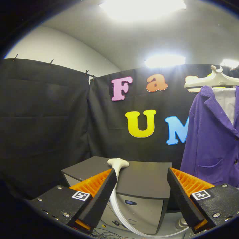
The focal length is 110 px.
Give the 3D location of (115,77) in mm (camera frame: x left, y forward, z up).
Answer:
(73, 1289, 607)

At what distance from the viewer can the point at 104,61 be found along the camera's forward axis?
242.9 cm

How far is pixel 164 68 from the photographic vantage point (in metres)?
1.057

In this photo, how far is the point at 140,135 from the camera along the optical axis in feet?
3.455

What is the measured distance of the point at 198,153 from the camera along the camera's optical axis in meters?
0.344

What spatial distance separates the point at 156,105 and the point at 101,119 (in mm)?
614

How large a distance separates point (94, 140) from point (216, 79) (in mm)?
1250

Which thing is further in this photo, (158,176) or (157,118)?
(157,118)

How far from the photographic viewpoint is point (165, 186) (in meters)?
0.303

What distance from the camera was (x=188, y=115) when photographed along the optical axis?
2.817 feet

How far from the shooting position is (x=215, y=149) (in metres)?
0.301

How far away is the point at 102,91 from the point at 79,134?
24.53 inches

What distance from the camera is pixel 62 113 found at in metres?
1.038

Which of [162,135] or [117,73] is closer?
[162,135]

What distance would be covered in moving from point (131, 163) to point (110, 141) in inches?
23.04

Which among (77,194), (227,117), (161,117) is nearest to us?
(77,194)

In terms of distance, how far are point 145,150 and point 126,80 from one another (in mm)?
926

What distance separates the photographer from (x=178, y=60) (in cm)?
239.7

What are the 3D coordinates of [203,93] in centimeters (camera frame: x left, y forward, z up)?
(-35.8, 36.0, 13.8)

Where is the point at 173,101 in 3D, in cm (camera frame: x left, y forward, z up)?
(-52.3, 95.2, 20.6)

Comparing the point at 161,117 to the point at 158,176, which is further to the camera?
the point at 161,117

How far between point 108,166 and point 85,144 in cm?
69.5

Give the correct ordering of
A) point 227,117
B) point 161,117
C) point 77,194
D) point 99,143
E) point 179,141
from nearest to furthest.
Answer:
point 77,194 → point 227,117 → point 179,141 → point 161,117 → point 99,143
